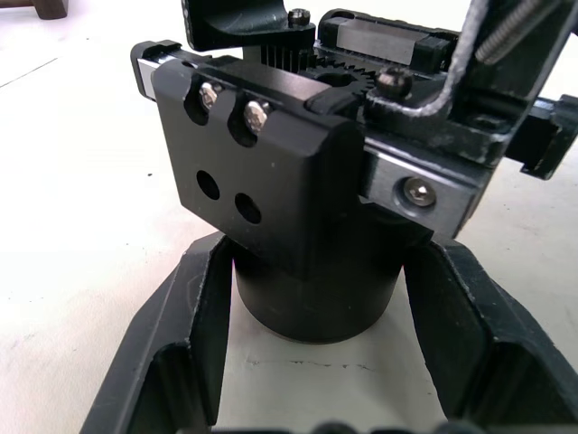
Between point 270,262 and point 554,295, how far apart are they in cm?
9.2

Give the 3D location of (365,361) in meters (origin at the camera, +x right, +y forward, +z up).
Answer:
(0.021, 0.093, -0.038)

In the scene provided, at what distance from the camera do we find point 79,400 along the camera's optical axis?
0.084 m

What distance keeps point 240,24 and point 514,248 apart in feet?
0.359

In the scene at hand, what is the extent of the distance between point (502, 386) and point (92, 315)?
0.102 meters

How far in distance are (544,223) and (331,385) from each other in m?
0.098

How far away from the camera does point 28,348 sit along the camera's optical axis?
94mm

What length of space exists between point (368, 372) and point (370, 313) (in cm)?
1.5

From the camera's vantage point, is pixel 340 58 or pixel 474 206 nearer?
pixel 474 206

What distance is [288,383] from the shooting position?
0.089m

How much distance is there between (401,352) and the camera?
0.094 m

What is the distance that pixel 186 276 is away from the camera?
0.069 meters

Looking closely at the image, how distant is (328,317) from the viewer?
83 millimetres

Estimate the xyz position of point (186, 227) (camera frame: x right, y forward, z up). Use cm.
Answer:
(-3.5, 12.6, -0.4)

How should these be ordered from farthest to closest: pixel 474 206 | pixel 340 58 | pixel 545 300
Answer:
pixel 545 300 > pixel 340 58 > pixel 474 206

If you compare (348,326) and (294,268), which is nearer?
(294,268)

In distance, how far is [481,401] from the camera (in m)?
0.062

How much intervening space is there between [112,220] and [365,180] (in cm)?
10.4

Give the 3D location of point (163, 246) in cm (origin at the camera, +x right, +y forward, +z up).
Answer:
(-4.1, 11.9, -1.0)

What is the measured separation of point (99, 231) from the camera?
4.95 inches

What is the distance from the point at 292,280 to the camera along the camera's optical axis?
7.7 cm

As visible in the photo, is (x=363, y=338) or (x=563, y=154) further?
(x=363, y=338)

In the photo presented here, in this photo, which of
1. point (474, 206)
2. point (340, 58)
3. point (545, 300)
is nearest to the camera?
point (474, 206)
